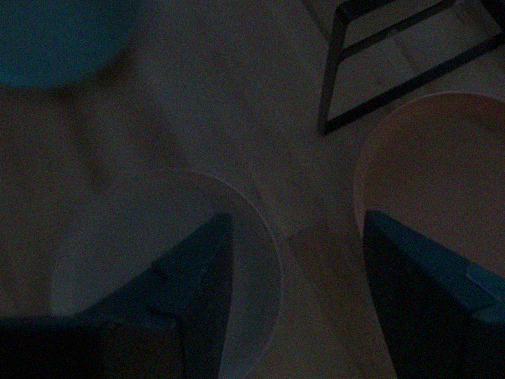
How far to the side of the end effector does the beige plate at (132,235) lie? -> Left by 122 mm.
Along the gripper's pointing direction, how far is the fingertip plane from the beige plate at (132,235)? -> 220 mm.
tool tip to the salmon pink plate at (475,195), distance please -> 305 mm.
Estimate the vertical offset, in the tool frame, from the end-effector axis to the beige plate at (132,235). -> Down by 134 mm.
